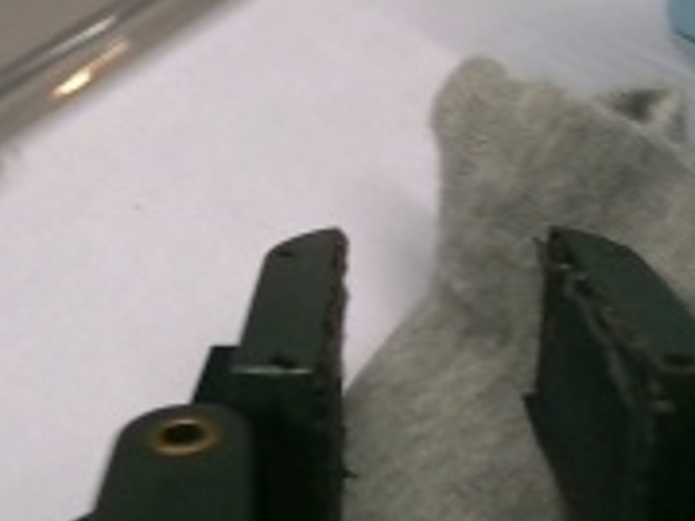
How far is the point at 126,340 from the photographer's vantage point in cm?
13.5

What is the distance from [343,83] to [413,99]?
0.048ft

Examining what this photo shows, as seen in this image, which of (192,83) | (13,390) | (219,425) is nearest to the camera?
(219,425)

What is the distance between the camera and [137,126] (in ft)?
0.538

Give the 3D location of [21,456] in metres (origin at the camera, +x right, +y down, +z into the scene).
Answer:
(-0.048, 0.029, 0.126)

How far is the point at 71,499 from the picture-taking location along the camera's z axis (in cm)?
12.1

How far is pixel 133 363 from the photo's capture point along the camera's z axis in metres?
0.133

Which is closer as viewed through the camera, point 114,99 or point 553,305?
point 553,305

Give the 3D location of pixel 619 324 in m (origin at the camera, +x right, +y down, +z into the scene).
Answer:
(0.025, 0.006, 0.076)

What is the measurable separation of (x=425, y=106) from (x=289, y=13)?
0.042 metres

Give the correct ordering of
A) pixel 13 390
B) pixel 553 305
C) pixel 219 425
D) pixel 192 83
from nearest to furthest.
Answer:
pixel 219 425, pixel 553 305, pixel 13 390, pixel 192 83

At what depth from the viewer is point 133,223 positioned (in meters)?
0.150

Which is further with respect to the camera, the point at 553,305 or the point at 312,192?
the point at 312,192

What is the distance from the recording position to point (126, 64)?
0.175m

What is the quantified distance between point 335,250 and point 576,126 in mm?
32

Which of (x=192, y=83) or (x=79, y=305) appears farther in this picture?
(x=192, y=83)

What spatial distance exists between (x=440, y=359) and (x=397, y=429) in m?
0.011

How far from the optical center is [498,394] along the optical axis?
99mm

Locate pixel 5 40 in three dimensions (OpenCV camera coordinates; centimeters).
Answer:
(-7.3, -4.7, 18.1)

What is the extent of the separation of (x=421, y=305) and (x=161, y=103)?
3.21 inches

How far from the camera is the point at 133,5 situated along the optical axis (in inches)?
7.00

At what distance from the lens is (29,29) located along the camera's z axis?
0.183m
